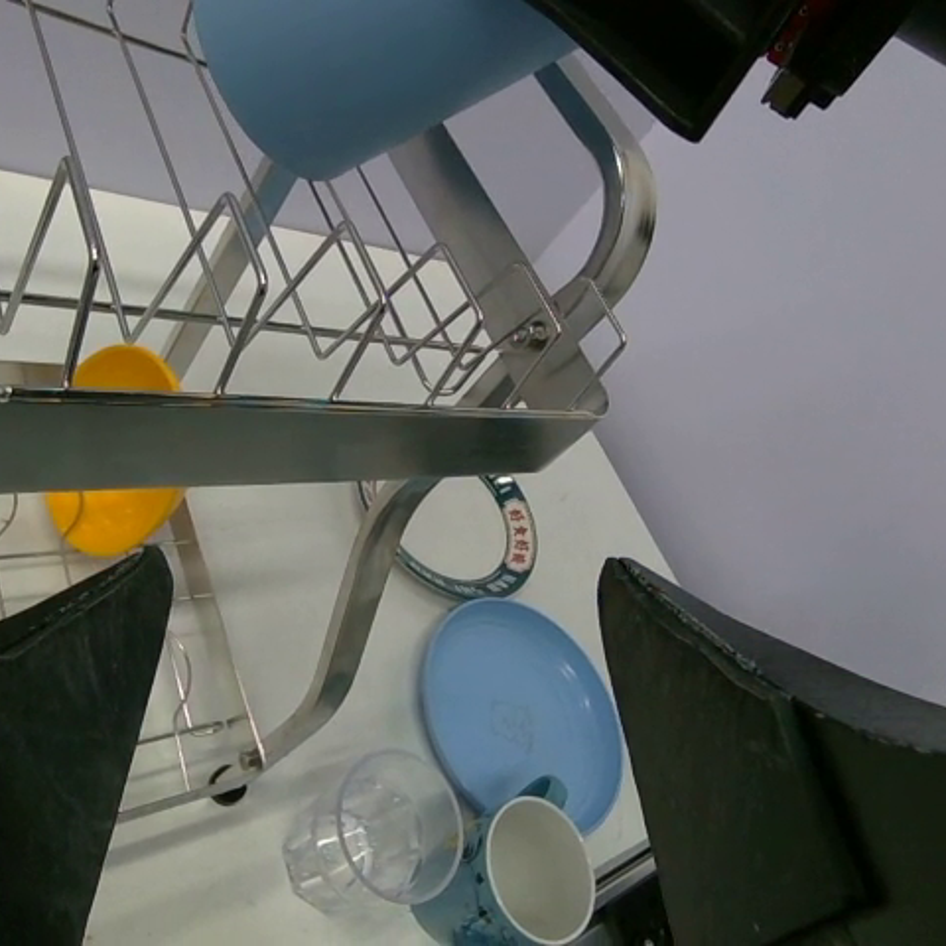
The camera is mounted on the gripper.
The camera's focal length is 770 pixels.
How far from the tips of my gripper is the yellow bowl at 103,523? Tell me briefly. 37 cm.
